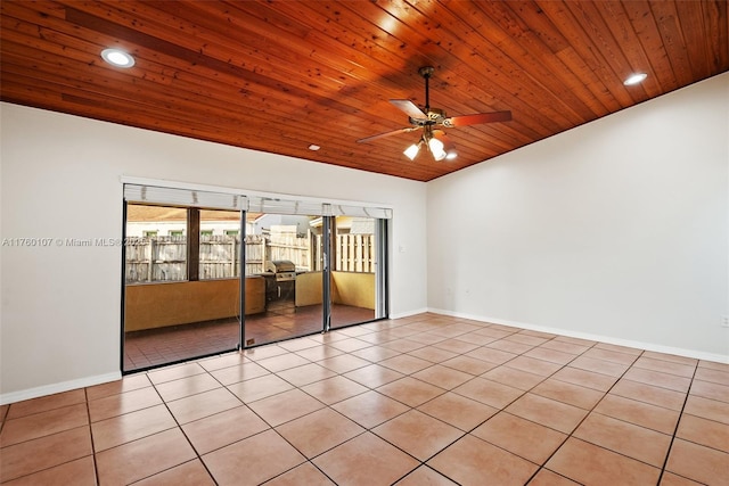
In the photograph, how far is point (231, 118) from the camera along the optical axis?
3.64 meters

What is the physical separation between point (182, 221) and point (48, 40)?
335cm

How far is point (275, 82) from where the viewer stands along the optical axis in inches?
121

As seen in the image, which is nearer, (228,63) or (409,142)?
(228,63)

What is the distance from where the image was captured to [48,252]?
10.3 ft

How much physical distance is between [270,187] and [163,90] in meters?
1.81

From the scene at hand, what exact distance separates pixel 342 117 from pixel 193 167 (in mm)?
1852

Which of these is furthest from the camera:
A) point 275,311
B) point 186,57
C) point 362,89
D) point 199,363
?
point 275,311

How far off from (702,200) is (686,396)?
231cm

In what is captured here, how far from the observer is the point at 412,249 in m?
6.55

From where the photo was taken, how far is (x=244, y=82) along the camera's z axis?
3.03 metres

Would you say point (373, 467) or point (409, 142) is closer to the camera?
point (373, 467)

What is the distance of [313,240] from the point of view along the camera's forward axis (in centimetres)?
555

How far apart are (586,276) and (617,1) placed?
341cm

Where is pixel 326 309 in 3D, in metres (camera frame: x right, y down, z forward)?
(-0.60, 1.04, 5.36)

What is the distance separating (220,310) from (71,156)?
334cm

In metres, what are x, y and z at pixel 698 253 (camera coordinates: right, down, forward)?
(3.86, 0.12, 3.93)

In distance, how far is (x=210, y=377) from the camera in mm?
3525

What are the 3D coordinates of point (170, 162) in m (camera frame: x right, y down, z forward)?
(-2.19, -0.91, 3.84)

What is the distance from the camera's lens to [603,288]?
15.1ft

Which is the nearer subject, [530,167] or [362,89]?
[362,89]

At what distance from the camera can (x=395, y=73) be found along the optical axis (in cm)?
308

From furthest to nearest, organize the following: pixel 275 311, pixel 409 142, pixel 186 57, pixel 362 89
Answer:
pixel 275 311, pixel 409 142, pixel 362 89, pixel 186 57
